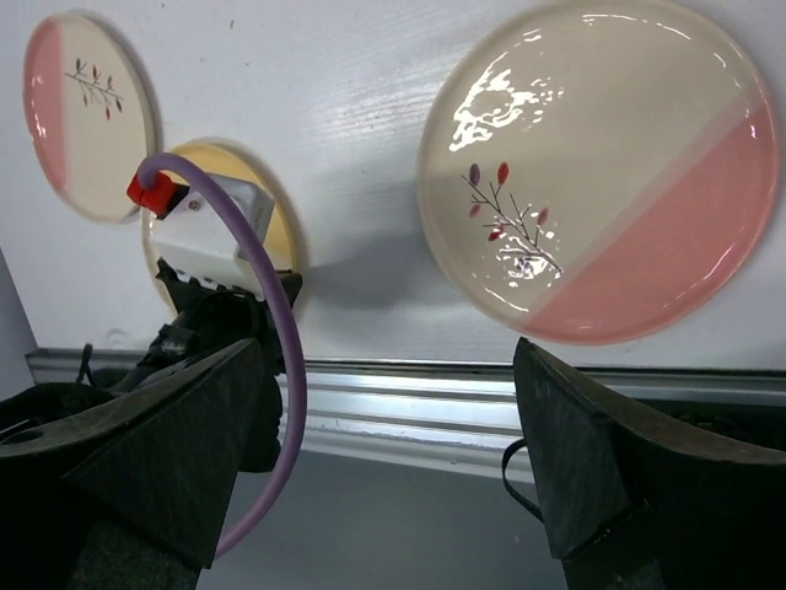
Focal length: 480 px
[request] How far to the left or right of where the gripper is pointing is the plate at (598, 159)?
[reply] 0.12 m right.
[request] In this picture, how far from the camera is the plate at (598, 159)?
[reply] 0.29 m.
